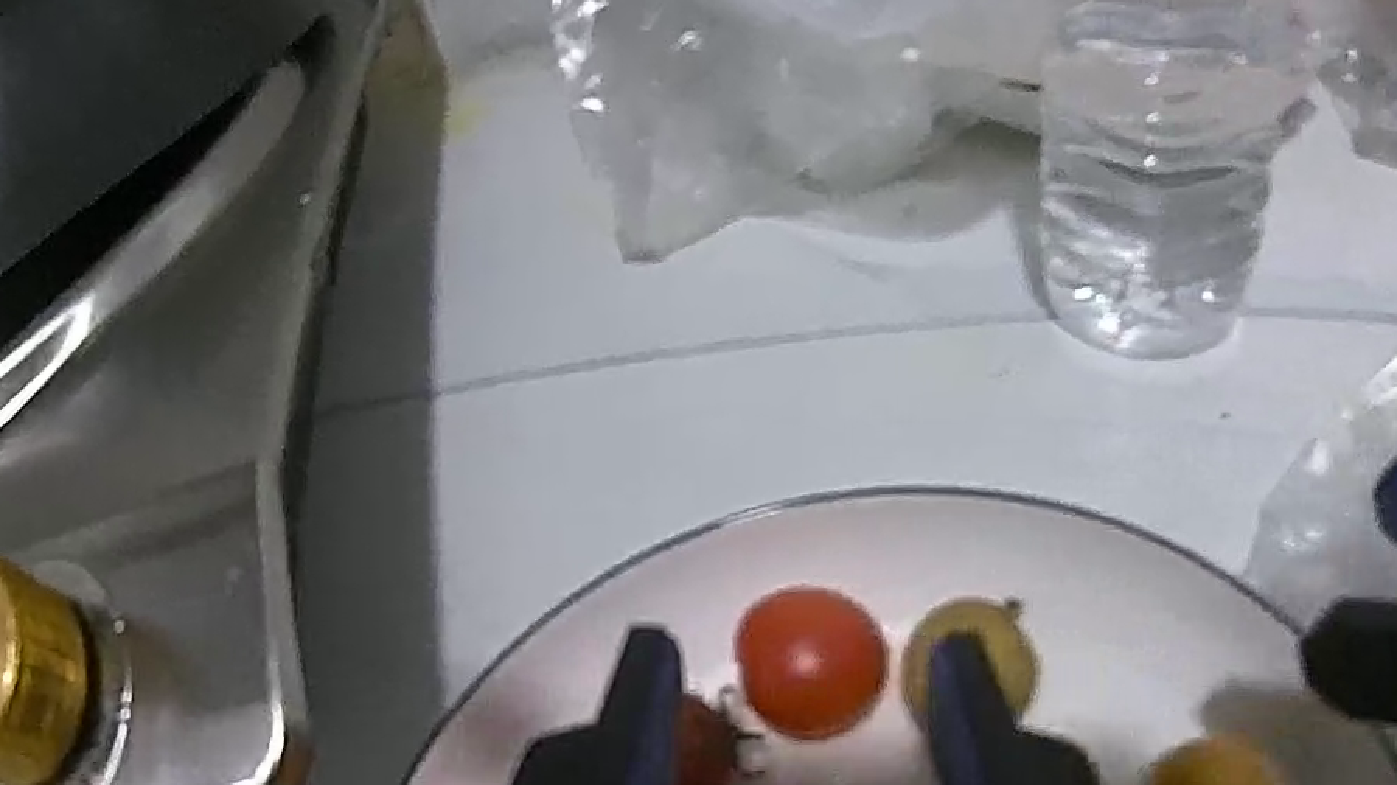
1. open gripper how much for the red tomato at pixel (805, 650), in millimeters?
The red tomato at pixel (805, 650) measures 27 mm across.
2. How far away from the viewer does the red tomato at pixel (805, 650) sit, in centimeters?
In camera coordinates, the red tomato at pixel (805, 650) has a depth of 16.4 cm.
